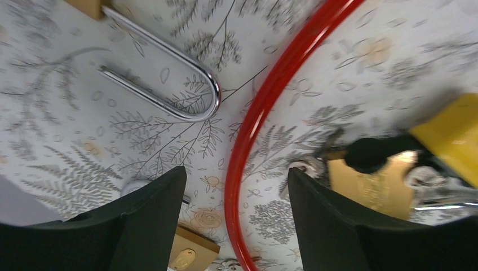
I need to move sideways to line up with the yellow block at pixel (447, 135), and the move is 0.11 metres right.
